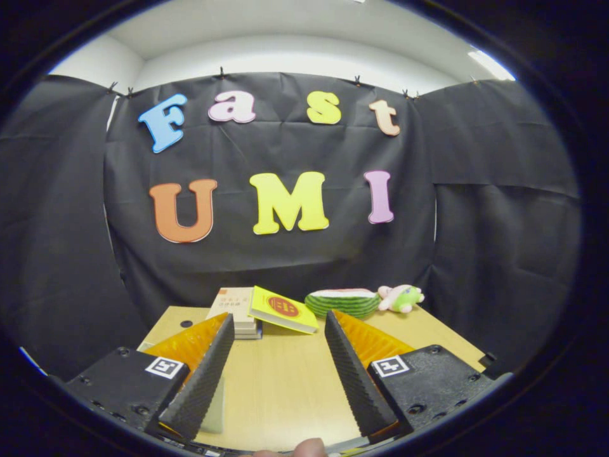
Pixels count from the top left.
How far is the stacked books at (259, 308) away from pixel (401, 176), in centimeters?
97.6 centimeters
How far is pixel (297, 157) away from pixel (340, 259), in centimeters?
56.2 centimeters
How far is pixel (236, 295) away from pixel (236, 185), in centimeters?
50.3 centimeters
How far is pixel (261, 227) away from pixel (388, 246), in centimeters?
65.5 centimeters
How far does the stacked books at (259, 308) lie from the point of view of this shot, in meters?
0.578 meters
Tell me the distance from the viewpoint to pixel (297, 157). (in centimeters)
83.9 centimeters
